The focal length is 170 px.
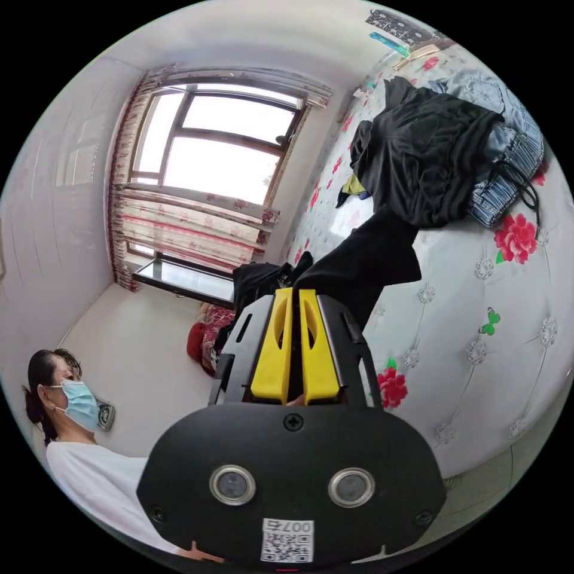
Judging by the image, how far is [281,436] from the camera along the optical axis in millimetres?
40

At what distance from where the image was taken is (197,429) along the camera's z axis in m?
0.040

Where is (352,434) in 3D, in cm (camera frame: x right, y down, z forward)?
(2.0, 4.5, 3.9)

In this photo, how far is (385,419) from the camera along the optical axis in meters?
0.042

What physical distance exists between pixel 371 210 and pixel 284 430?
2.390ft

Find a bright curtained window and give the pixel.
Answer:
(221, 138)

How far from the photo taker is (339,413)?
4.6cm

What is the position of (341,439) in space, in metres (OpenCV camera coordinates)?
(0.016, 0.045, 0.039)

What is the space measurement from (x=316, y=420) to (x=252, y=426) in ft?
0.069

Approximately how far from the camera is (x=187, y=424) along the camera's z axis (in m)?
0.041

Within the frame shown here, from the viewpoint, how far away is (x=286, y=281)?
1.047 meters

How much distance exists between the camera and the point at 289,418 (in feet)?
0.151

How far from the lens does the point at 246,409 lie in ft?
0.157
